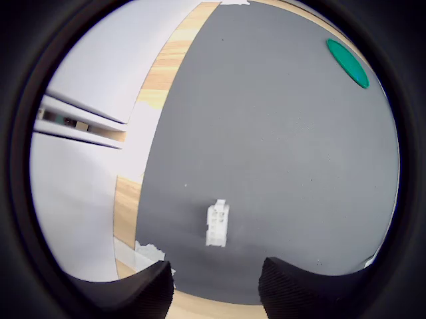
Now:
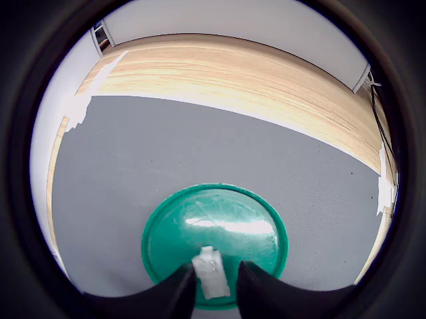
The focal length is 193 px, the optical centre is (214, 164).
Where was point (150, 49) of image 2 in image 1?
out of view
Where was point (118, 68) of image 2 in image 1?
out of view
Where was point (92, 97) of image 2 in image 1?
[245, 0]
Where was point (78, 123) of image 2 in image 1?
[241, 3]
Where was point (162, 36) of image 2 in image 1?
out of view
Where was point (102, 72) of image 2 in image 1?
out of view
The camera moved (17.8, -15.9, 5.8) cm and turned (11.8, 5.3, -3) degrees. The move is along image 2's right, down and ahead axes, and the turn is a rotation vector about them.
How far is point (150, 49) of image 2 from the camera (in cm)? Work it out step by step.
Same point in image 1: out of view, so can't triangulate
Estimated depth ≈ 15.0 cm
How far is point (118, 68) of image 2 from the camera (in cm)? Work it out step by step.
Same point in image 1: out of view, so can't triangulate
Estimated depth ≈ 14.6 cm
